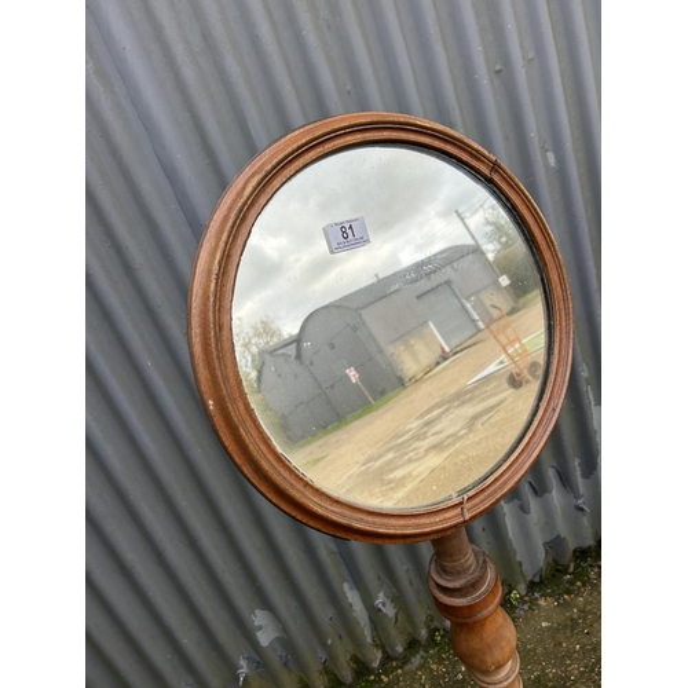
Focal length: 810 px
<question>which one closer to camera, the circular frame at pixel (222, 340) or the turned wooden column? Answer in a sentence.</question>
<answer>Of the circular frame at pixel (222, 340) and the turned wooden column, the camera is closer to the circular frame.</answer>
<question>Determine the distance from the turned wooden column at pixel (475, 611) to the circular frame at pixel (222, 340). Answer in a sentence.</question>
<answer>Measured point to point, the turned wooden column at pixel (475, 611) and the circular frame at pixel (222, 340) are 15.6 in apart.</answer>
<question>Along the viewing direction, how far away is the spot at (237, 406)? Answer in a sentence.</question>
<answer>The z-distance from the camera to the spot at (237, 406) is 27.9 in.</answer>
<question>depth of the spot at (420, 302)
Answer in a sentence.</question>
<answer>The z-distance from the camera to the spot at (420, 302) is 31.7 in.</answer>
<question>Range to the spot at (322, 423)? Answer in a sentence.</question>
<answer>In this image, the depth of the spot at (322, 423) is roughly 29.6 in.</answer>
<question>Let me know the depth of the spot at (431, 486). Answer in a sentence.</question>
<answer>The spot at (431, 486) lies at roughly 31.4 in from the camera.</answer>
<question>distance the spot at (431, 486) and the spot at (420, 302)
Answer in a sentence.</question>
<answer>The direct distance between the spot at (431, 486) and the spot at (420, 302) works out to 7.2 in.</answer>
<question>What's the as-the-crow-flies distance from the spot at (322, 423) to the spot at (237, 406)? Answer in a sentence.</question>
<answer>The vector from the spot at (322, 423) to the spot at (237, 406) has a length of 3.4 in.</answer>
